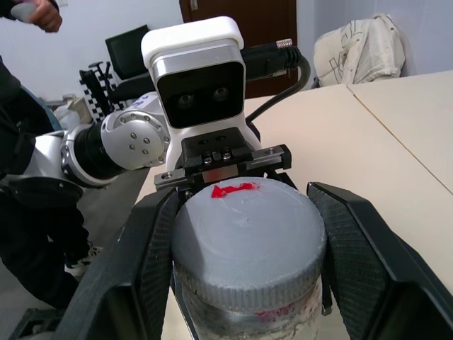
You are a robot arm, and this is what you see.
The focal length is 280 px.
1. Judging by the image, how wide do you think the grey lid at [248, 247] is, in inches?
1.7 in
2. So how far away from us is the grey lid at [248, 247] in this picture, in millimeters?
77 mm
